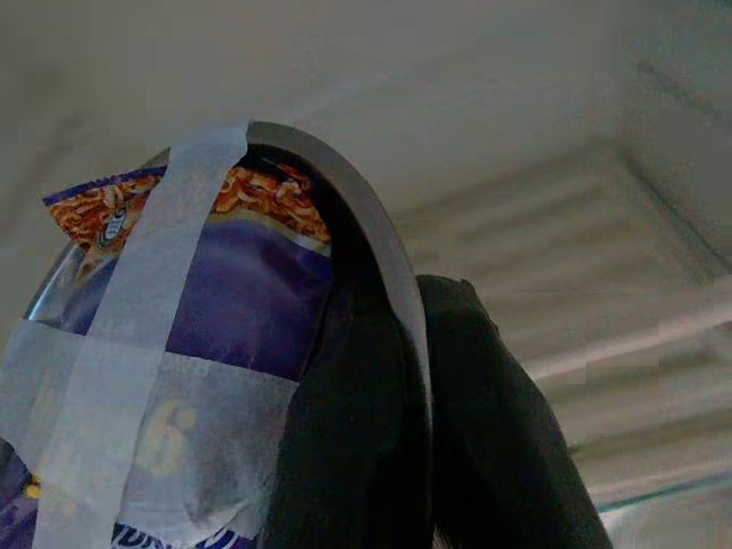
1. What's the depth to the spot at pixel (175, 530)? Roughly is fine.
Looks like 78 mm.
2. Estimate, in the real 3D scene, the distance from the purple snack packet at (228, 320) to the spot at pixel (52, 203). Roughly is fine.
Somewhere around 67 mm.
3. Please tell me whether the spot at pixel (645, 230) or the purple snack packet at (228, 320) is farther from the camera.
It would be the spot at pixel (645, 230).
